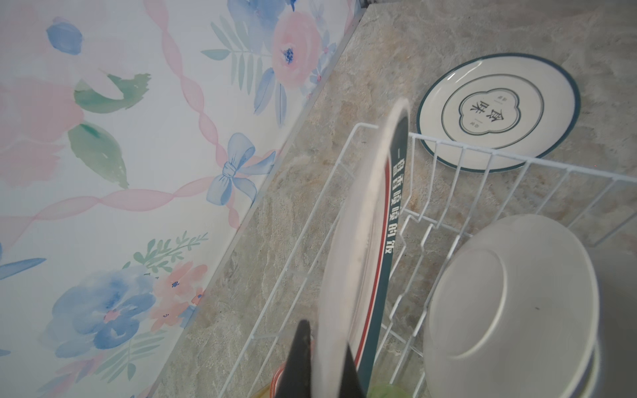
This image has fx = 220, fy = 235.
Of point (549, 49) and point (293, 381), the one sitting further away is point (549, 49).
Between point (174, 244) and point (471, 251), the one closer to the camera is point (471, 251).
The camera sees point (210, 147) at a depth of 16.0 inches.
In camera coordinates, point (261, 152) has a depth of 19.4 inches.
